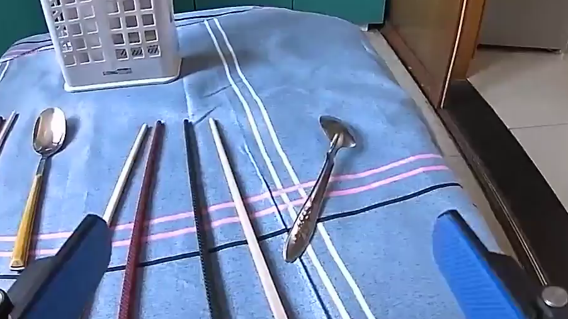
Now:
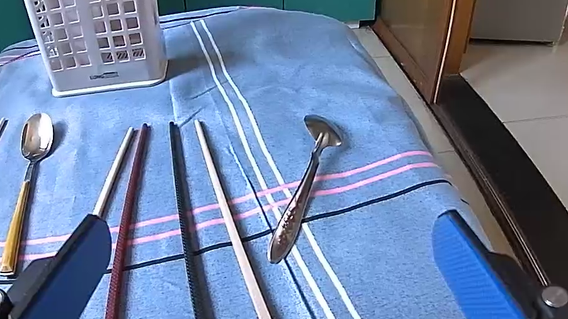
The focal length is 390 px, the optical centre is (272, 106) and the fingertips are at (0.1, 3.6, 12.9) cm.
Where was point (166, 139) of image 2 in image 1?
[180, 137]
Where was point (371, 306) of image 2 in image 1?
[384, 306]
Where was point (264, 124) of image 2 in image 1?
[278, 123]
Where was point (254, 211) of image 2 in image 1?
[269, 210]
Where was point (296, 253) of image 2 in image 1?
[311, 252]
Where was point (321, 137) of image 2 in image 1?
[337, 138]
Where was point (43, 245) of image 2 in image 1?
[54, 240]
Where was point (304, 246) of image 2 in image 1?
[319, 245]
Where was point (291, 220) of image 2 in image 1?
[307, 220]
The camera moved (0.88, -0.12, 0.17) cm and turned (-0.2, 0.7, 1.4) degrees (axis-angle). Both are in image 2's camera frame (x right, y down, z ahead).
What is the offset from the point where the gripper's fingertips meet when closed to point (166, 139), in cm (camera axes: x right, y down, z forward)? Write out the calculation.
In image 1: (180, 137)
Lens distortion: too large to triangulate
Depth by eye ≈ 32.9 cm
Right of the camera ≈ -9.2 cm
Down from the camera ≈ 2.9 cm
Offset = (right, down, depth) - fingertips = (-9.2, 2.9, 32.9) - (0.1, 3.6, 12.9) = (-9.3, -0.7, 20.0) cm
Would the fingertips close on that exact spot? no
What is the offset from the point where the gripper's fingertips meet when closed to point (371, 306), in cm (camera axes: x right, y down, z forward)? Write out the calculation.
In image 1: (384, 306)
Lens distortion: too large to triangulate
Depth by eye ≈ 19.6 cm
Right of the camera ≈ 5.6 cm
Down from the camera ≈ 11.5 cm
Offset = (right, down, depth) - fingertips = (5.6, 11.5, 19.6) - (0.1, 3.6, 12.9) = (5.5, 7.9, 6.7) cm
Would the fingertips close on that exact spot? no
